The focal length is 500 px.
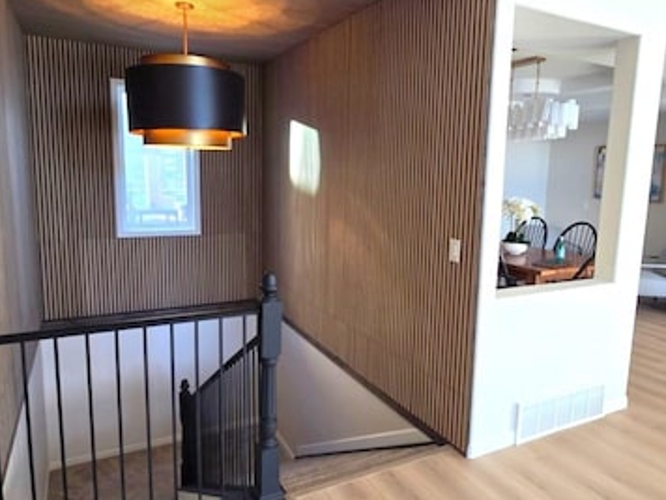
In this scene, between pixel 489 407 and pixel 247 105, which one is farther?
pixel 247 105

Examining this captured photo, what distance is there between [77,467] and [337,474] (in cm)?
371

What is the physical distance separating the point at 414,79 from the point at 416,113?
200 millimetres

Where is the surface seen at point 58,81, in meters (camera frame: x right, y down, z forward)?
(-2.50, -1.55, 4.79)

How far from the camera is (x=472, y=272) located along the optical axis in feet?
8.43

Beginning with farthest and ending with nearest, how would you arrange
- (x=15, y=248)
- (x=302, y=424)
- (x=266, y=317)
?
(x=302, y=424)
(x=15, y=248)
(x=266, y=317)

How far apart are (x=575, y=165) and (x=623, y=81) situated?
5239mm

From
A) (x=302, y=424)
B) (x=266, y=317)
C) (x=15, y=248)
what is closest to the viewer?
(x=266, y=317)

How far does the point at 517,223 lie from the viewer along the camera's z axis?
4.52m

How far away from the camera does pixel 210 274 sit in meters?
5.63

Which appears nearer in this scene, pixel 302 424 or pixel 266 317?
pixel 266 317

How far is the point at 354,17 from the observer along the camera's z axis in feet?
11.5

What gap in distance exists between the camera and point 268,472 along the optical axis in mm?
2317

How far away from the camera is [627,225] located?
9.78 ft

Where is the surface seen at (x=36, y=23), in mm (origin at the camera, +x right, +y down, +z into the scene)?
(-2331, -1797, 4138)

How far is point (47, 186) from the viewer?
4859mm

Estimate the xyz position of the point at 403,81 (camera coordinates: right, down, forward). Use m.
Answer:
(0.44, -1.04, 3.05)

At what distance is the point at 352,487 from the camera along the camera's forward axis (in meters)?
2.45

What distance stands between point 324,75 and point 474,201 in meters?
2.03

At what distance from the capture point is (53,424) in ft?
16.2

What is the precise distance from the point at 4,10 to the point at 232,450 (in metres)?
3.59

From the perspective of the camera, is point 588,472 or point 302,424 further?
point 302,424

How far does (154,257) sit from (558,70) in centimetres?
460
